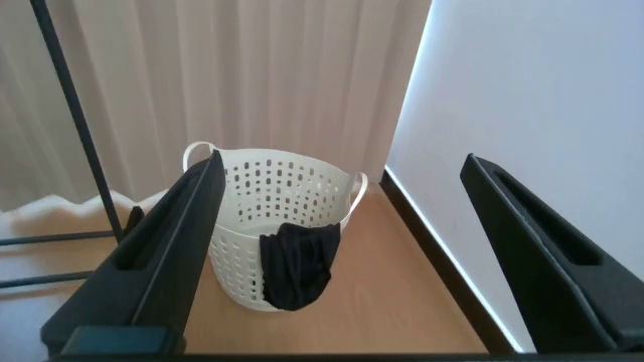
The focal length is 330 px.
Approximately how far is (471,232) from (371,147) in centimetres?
53.1

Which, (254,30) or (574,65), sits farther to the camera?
(254,30)

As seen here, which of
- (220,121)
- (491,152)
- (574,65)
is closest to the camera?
(574,65)

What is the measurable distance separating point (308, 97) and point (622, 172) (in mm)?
840

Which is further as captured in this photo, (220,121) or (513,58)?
(220,121)

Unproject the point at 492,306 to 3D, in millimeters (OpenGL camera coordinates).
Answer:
(471, -341, -889)

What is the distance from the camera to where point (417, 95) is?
1.163 meters

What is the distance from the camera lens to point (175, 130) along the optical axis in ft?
3.484

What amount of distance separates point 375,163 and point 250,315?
0.782 meters

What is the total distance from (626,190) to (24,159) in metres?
1.554

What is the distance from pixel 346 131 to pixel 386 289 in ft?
1.926

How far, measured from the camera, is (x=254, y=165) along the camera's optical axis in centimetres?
99.3

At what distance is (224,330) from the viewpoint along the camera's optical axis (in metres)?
0.856

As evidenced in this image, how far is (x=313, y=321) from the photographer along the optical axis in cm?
90.9

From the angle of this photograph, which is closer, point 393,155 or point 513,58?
point 513,58

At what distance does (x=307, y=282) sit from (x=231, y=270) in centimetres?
20.2

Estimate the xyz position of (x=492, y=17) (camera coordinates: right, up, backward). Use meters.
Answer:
(0.445, 0.428, -0.838)

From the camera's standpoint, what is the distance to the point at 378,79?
116.1 cm

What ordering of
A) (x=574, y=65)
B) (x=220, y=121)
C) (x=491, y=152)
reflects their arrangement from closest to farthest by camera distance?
(x=574, y=65) → (x=491, y=152) → (x=220, y=121)

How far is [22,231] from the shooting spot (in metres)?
1.023

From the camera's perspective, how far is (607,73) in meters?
0.600

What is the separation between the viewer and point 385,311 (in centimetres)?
96.1

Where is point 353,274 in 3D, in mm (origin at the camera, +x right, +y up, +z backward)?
(106, -297, -1054)
